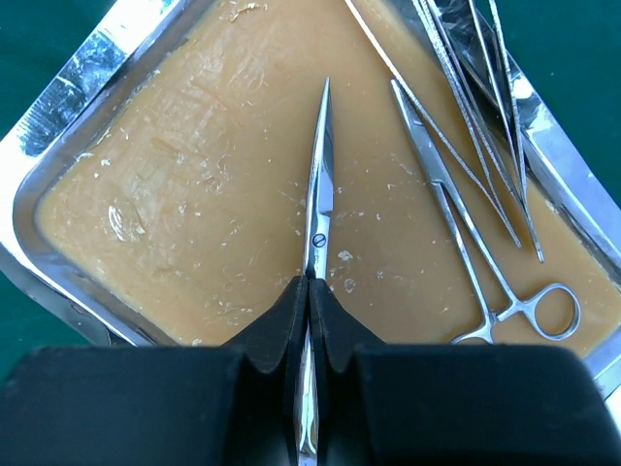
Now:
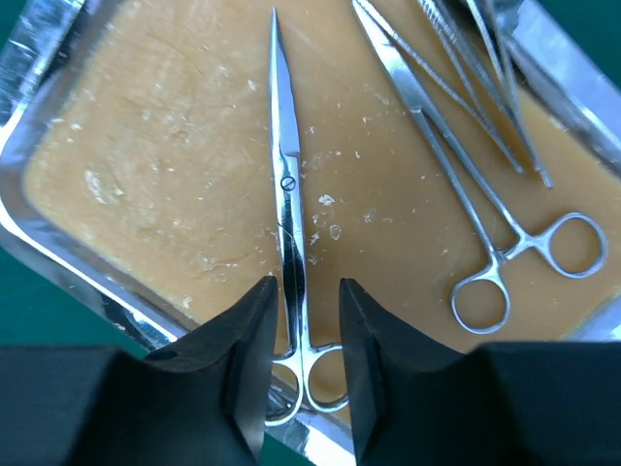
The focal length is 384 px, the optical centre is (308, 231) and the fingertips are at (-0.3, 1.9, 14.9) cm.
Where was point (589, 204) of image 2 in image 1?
[570, 277]
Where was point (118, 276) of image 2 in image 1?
[128, 314]
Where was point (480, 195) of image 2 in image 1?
[482, 262]
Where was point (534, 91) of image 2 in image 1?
[536, 178]
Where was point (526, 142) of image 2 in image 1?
[526, 220]
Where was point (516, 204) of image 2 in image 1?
[511, 272]
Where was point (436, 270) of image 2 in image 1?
[436, 326]
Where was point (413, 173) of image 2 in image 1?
[426, 237]
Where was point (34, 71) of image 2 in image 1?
[73, 107]
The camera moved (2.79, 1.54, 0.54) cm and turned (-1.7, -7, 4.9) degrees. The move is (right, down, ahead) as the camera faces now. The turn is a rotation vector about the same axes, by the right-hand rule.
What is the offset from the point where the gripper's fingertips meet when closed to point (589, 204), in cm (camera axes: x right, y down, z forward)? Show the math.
In image 1: (570, 277)
Lens distortion: small
Corrected for the turn = (570, 277) rotated by (1.7, 7, -4.9) degrees = (648, 243)
Parallax in x = 648 − 589 = 59 px
Pixels from centre = 648 − 308 = 340 px
Depth = (focal length × move right − pixels from centre × move ahead) / parallax = (384 × 2.79 − 340 × 0.54) / 59 = (1071.36 − 183.6) / 59 = 887.76 / 59 = 15.0 cm
Right of the camera ≈ 11.2 cm
Down from the camera ≈ -1.1 cm
Offset = (right, down, depth) − fingertips = (11.2, -1.1, 15.0) − (-0.3, 1.9, 14.9) = (11.5, -3.0, 0.1) cm
Would closing now pinch that exact spot? no
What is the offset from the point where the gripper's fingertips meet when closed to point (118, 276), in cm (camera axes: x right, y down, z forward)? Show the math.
In image 1: (128, 314)
Lens distortion: small
Corrected for the turn = (128, 314) rotated by (1.7, 7, -4.9) degrees = (190, 311)
Parallax in x = 190 − 118 = 72 px
Pixels from centre = 190 − 308 = -118 px
Depth = (focal length × move right − pixels from centre × move ahead) / parallax = (384 × 2.79 − (-118) × 0.54) / 72 = (1071.36 − (-63.72)) / 72 = 1135.08 / 72 = 15.8 cm
Right of the camera = (x − centre x) × depth / focal length = (118 − 308) × 15.8 / 384 = -7.8 cm
Down from the camera = (y − centre y) × depth / focal length = (276 − 231) × 15.8 / 384 = 1.9 cm
Offset = (right, down, depth) − fingertips = (-7.8, 1.9, 15.8) − (-0.3, 1.9, 14.9) = (-7.5, 0.0, 0.9) cm
Would closing now pinch that exact spot? no
